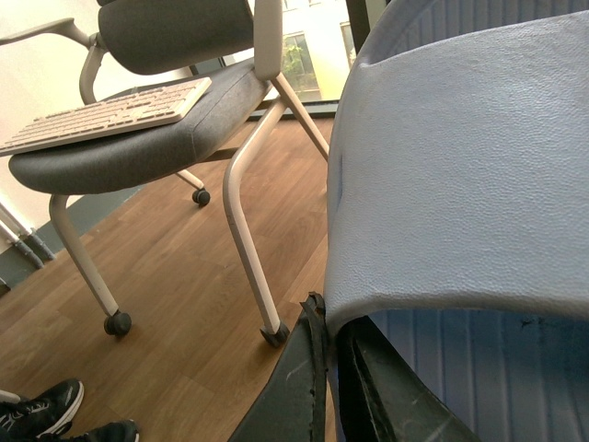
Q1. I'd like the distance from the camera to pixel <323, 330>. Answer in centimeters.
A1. Looking through the camera, pixel <323, 330> is about 7.7 centimeters away.

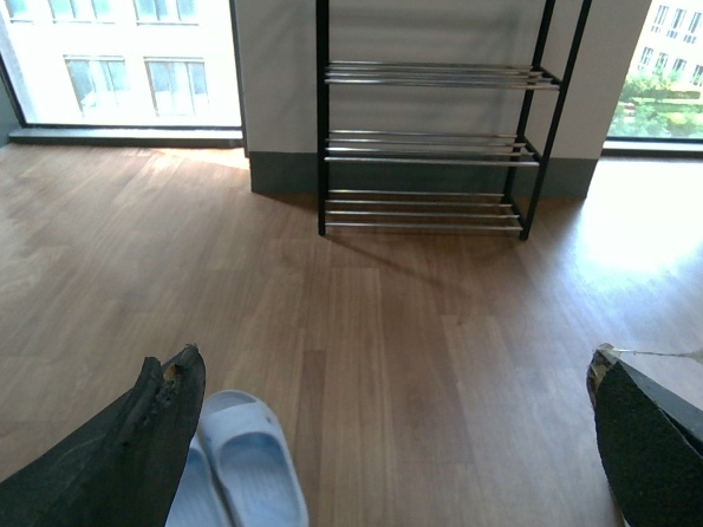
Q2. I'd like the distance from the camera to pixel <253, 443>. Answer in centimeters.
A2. Looking through the camera, pixel <253, 443> is about 58.5 centimeters away.

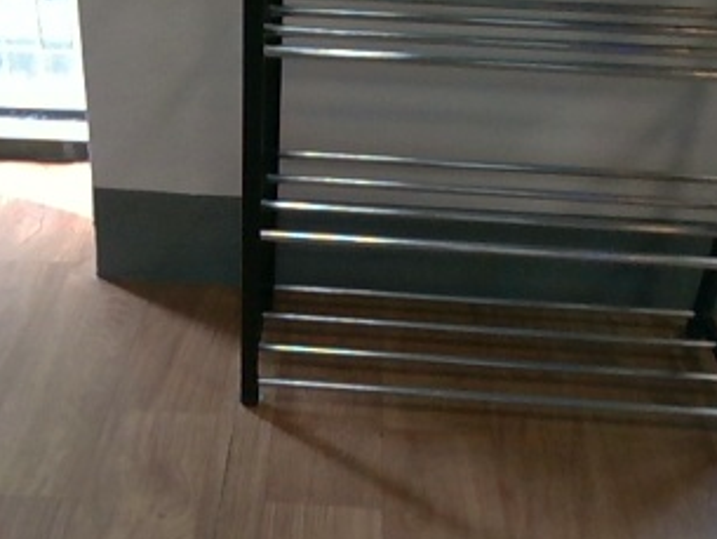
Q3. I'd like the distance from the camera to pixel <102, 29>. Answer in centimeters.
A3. Looking through the camera, pixel <102, 29> is about 98.5 centimeters away.

